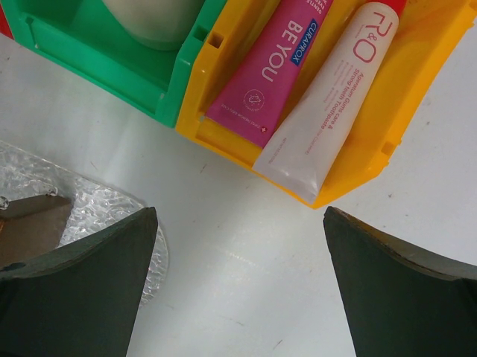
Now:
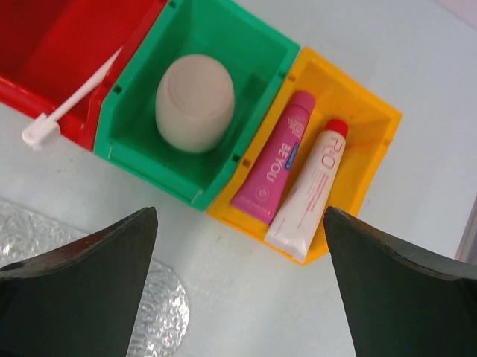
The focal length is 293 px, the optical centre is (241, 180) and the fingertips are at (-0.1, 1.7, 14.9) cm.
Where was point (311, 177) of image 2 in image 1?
[333, 75]
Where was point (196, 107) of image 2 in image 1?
out of view
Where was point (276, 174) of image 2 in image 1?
[277, 70]
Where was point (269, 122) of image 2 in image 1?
out of view
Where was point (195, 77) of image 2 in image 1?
out of view
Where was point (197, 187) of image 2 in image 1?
[157, 89]
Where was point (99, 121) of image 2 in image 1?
out of view
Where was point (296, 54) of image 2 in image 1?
out of view
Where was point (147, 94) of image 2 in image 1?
out of view
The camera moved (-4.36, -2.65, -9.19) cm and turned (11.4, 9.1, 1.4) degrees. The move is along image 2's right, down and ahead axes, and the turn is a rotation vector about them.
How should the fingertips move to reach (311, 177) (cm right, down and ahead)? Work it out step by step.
Same point in image 1: (333, 75)
Lens distortion: small
Without the rotation = (333, 75) rotated by (-11.4, -9.1, -1.4) degrees = (279, 138)
Shift in y = 138 − 177 = -39 px
Pixels from centre = 138 − 180 = -42 px
Depth = (focal length × move down − pixels from centre × move ahead) ÷ shift = (293 × (-2.65) − (-42) × (-9.19)) ÷ (-39) = (-776.45 − 385.98) ÷ (-39) = -1162.43 ÷ (-39) = 29.8 cm
Right of the camera = (x − centre x) × depth ÷ focal length = (311 − 241) × 29.8 ÷ 293 = 7.1 cm
Down from the camera = (y − centre y) × depth ÷ focal length = (177 − 180) × 29.8 ÷ 293 = -0.3 cm
From the fingertips = (right, down, depth) − fingertips = (7.1, -0.3, 29.8) − (-0.1, 1.7, 14.9) = (7.2, -2.0, 14.9) cm
Would the fingertips close on that exact spot? no
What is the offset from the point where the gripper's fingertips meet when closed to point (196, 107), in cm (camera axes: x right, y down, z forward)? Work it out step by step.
Same point in image 1: out of view, so can't triangulate
Estimated depth ≈ 21.9 cm
Right of the camera = (x − centre x) × depth ÷ focal length = (196 − 241) × 21.9 ÷ 293 = -3.4 cm
Down from the camera = (y − centre y) × depth ÷ focal length = (107 − 180) × 21.9 ÷ 293 = -5.5 cm
From the fingertips = (right, down, depth) − fingertips = (-3.4, -5.5, 21.9) − (-0.1, 1.7, 14.9) = (-3.3, -7.2, 7.0) cm
Would the fingertips close on that exact spot? no
